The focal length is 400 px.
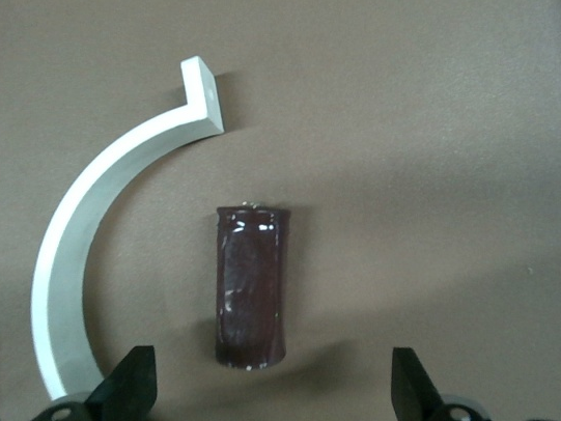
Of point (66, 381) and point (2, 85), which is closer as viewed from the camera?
point (66, 381)

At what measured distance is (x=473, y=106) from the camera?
0.171 m

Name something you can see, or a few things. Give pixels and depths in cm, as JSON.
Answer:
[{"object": "white bracket", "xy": [78, 255], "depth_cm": 17.3}, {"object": "capacitor", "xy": [252, 285], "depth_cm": 15.9}]

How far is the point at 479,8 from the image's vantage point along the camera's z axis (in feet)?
0.558

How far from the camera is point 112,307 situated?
0.182 meters

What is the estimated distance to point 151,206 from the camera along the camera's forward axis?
180mm

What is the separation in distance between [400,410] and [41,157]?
0.590 ft

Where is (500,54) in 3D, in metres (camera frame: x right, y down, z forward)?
(0.095, -0.068, 0.170)

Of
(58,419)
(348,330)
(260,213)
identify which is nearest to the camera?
(58,419)

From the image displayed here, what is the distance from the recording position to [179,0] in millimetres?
177

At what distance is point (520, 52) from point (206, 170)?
0.478 ft

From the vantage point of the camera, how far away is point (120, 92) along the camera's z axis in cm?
18.0

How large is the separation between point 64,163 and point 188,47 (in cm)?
7.5

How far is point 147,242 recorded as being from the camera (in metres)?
0.181

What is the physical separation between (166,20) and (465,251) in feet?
0.543

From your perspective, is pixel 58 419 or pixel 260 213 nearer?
pixel 58 419

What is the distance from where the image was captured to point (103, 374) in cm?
18.4

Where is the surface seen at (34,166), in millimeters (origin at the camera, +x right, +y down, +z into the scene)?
(-109, -19, 183)
